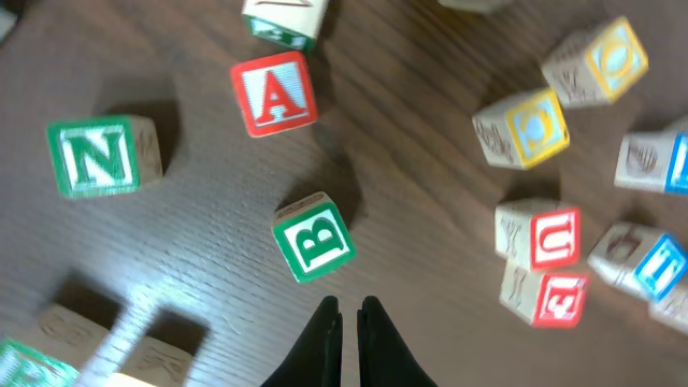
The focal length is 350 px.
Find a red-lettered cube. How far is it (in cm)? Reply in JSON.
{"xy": [271, 80], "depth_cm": 14.2}
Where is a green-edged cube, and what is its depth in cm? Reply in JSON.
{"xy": [103, 148], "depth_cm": 13.4}
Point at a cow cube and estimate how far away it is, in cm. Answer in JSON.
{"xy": [283, 20], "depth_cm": 13.9}
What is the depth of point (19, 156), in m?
0.15
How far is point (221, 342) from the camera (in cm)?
18.5
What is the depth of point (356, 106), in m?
0.18
